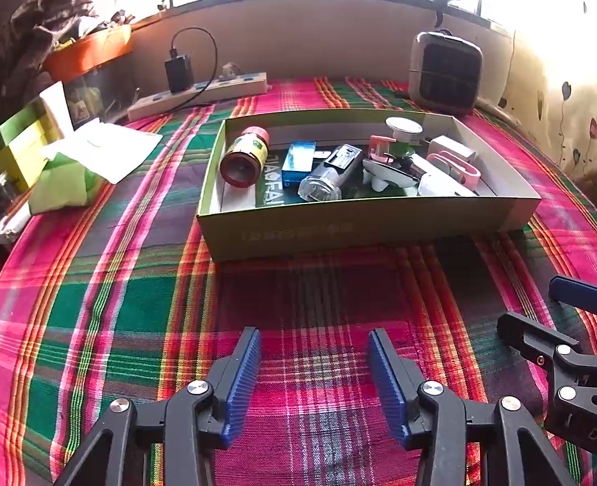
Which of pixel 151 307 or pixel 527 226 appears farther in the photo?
pixel 527 226

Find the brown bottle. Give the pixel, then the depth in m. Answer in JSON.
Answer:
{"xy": [244, 155], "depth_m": 0.189}

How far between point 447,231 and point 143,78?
724 millimetres

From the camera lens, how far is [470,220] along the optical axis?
0.157 meters

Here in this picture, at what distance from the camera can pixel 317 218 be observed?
143mm

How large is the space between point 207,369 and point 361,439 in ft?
0.254

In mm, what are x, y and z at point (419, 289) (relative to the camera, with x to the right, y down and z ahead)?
(68, 25, 142)

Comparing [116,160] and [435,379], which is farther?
[116,160]

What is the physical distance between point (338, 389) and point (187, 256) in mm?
120

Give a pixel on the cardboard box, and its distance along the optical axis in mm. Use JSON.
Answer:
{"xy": [358, 225], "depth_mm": 150}

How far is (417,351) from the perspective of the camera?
117mm

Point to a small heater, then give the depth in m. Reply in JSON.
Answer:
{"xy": [445, 71], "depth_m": 0.319}

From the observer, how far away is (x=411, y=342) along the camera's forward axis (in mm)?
121

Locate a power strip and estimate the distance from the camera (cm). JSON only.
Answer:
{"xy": [197, 93], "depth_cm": 39.5}

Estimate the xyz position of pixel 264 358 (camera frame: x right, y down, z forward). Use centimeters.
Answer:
(-1.6, 5.4, 12.0)

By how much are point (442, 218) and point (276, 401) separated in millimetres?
140

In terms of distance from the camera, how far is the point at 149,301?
0.469 feet

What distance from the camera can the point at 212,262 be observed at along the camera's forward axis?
0.527 ft

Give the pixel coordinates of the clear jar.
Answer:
(327,180)

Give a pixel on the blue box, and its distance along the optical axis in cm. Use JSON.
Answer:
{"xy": [297, 161], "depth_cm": 20.3}

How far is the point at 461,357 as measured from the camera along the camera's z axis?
11.2 centimetres

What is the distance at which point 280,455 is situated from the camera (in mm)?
88
